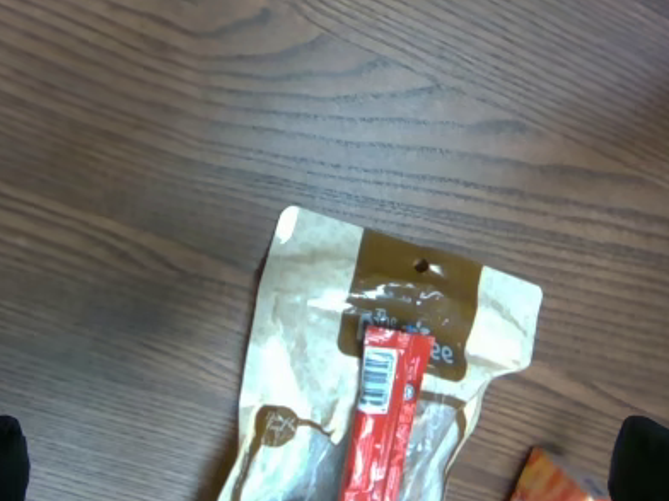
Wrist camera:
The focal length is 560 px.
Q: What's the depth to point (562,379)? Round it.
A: around 33 centimeters
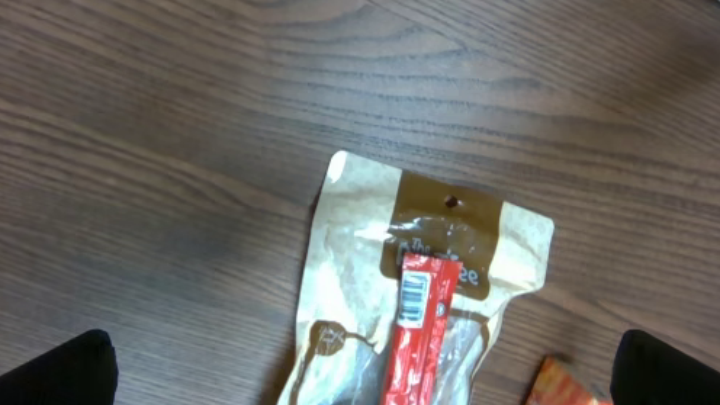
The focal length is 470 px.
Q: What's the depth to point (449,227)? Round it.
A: around 28 centimeters
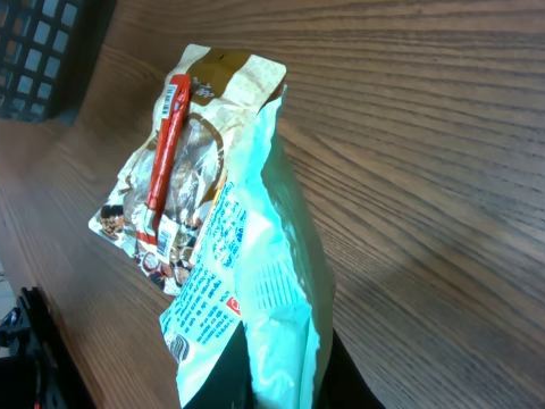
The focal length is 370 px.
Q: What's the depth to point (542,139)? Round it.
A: around 18 centimeters
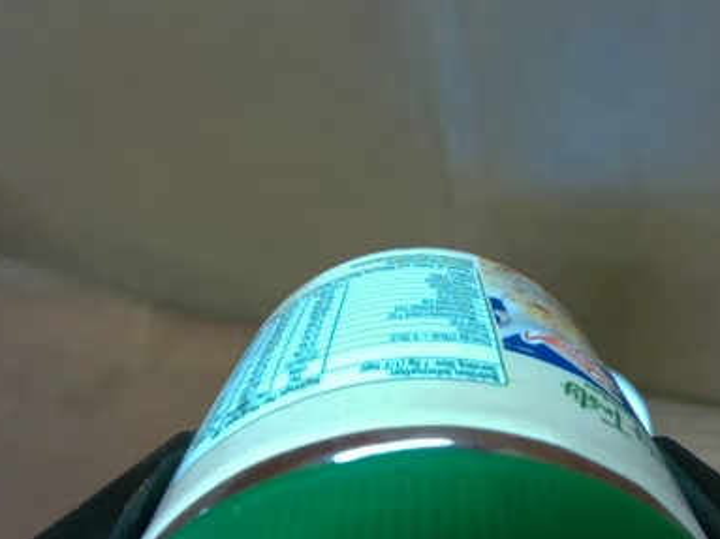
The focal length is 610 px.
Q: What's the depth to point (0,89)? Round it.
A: around 33 centimeters
